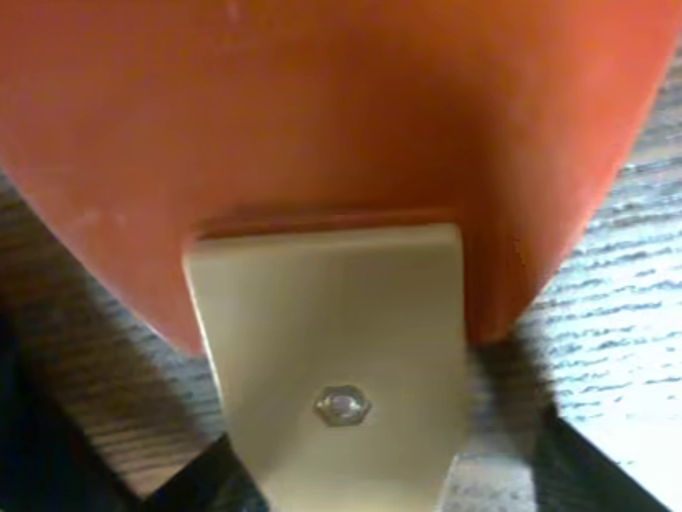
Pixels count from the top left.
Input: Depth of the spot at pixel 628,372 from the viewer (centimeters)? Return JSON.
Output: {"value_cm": 8.6}
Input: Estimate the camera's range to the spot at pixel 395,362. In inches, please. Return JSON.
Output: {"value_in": 2.8}
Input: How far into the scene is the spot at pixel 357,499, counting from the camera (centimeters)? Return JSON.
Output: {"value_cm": 8.2}
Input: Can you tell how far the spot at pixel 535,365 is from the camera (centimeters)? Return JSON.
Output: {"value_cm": 8.8}
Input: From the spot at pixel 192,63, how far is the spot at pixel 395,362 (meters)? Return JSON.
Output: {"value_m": 0.044}
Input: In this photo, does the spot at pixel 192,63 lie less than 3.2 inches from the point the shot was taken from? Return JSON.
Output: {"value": true}
